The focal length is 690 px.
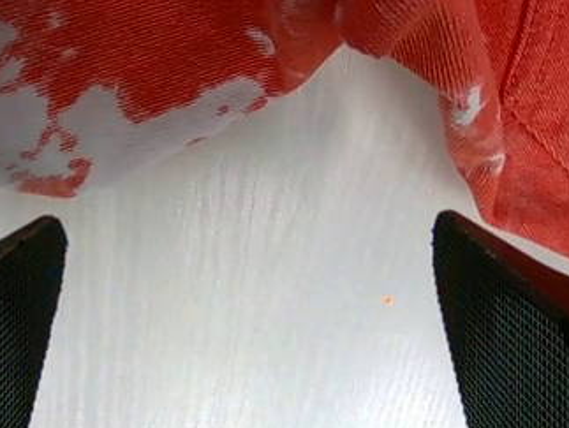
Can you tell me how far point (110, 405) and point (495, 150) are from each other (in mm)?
128

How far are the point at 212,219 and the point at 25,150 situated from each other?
0.06 m

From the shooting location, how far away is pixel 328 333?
8.33 inches

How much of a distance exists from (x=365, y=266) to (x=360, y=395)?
0.154 ft

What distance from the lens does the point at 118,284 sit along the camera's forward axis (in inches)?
7.30

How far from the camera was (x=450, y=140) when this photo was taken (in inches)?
6.43

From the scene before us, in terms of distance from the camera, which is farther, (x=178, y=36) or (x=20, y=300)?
(x=178, y=36)

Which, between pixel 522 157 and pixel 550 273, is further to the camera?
pixel 522 157

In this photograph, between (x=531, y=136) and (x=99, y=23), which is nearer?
(x=99, y=23)

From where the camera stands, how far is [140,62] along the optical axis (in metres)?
0.15

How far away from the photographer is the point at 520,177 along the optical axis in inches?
7.48

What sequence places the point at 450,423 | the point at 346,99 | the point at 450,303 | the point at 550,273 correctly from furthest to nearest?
the point at 450,423 > the point at 346,99 > the point at 450,303 > the point at 550,273

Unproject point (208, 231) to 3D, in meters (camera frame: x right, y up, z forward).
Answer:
(-0.020, -0.004, 0.186)

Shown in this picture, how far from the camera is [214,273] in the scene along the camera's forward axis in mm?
192

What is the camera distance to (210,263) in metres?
0.19

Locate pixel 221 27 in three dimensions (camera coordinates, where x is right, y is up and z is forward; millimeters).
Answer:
(-15, 43, 156)

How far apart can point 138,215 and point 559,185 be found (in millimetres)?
116

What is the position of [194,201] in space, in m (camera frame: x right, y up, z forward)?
(-0.024, 0.003, 0.180)

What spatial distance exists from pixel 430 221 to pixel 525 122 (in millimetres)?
39

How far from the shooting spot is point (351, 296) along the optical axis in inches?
8.17

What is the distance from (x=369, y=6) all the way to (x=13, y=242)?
0.08 metres

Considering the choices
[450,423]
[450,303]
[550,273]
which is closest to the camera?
[550,273]

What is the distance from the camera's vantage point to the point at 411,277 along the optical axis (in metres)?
0.21
